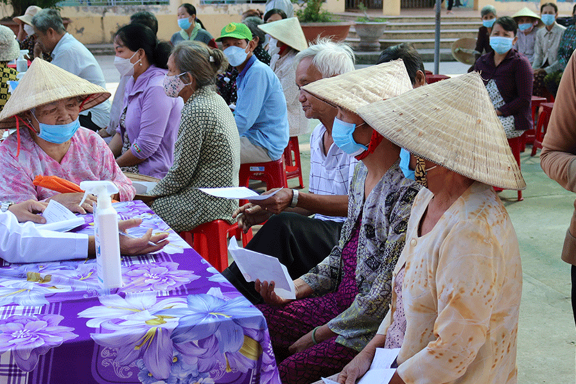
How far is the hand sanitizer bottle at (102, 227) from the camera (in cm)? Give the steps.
Opposite edges: (97, 180), (119, 287)
Physical size ≈ 29.8 cm
Size in the image = √((119 - 97)² + (287 - 180)²) = 109 px
Focal length ≈ 720 px
Depth = focal length × physical size / size in the image = 720 × 29.8 / 109 = 196.8 cm
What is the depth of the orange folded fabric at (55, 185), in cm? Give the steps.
Opposite edges: (34, 177), (83, 191)
Physical size ≈ 20.5 cm
Size in the image = √((83 - 34)² + (191 - 177)²) = 51 px
Depth = focal length × physical size / size in the image = 720 × 20.5 / 51 = 289.4 cm
